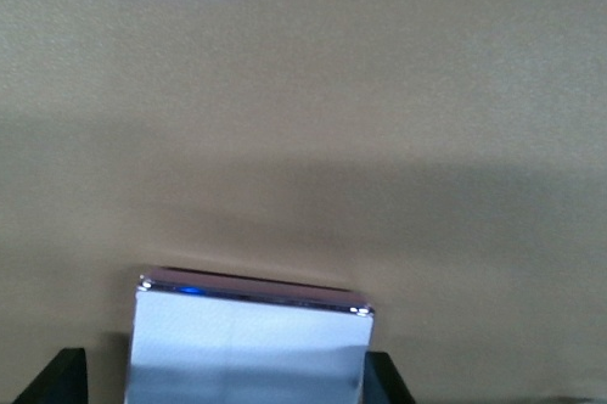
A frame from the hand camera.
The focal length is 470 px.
Question: what in-plane offset gets the end effector aligned with the phone located at 246,385 in the wrist cam view
Reply in plain English.
Answer: You'd go 6 mm to the right and 1 mm down.

